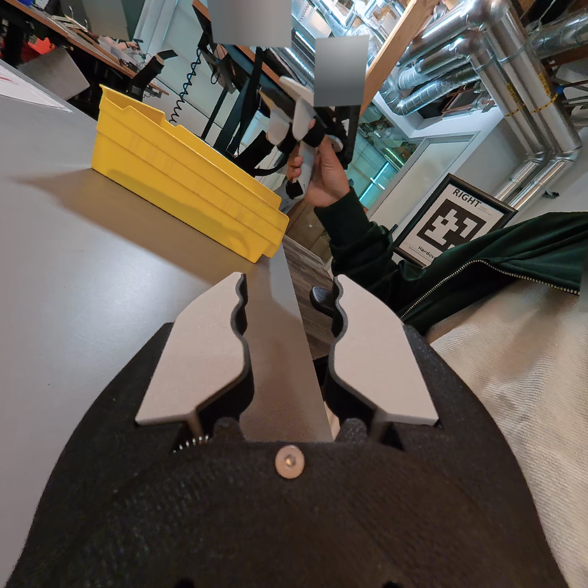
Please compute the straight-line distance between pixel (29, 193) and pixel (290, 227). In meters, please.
4.41 metres
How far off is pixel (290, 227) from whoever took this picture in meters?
4.50 metres
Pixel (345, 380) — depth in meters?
0.07 metres
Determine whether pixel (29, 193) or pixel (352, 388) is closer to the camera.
pixel (352, 388)
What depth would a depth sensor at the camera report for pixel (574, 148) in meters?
2.18 metres
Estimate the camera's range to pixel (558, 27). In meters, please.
1.75 metres
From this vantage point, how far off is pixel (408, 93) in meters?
3.49 metres
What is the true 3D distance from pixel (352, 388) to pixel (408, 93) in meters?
4.75 metres
